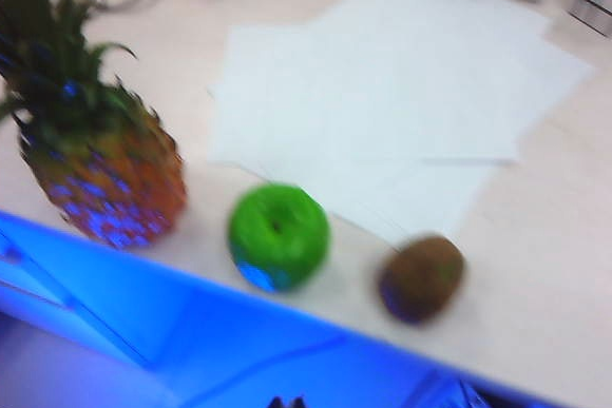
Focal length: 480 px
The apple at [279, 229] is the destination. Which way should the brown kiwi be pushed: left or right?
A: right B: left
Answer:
B: left
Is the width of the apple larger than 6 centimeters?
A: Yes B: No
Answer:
A: Yes
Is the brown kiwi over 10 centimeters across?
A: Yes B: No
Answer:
B: No
